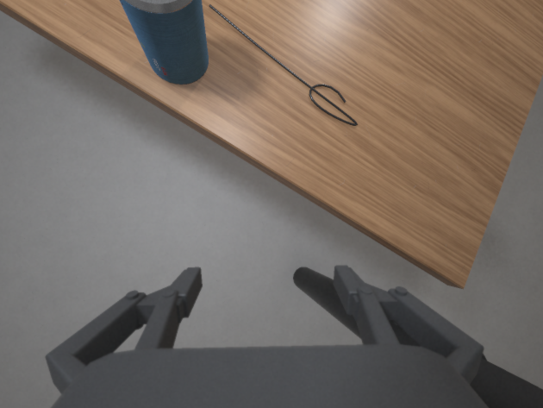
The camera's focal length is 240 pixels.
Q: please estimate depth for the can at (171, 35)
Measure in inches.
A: approximately 9.0 inches
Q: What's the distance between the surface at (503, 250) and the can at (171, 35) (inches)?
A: approximately 63.5 inches
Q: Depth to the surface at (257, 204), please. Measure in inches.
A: approximately 38.6 inches
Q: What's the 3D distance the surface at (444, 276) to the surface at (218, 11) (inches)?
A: approximately 19.3 inches
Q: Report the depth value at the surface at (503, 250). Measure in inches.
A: approximately 46.0 inches
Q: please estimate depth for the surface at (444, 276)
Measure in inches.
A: approximately 13.5 inches
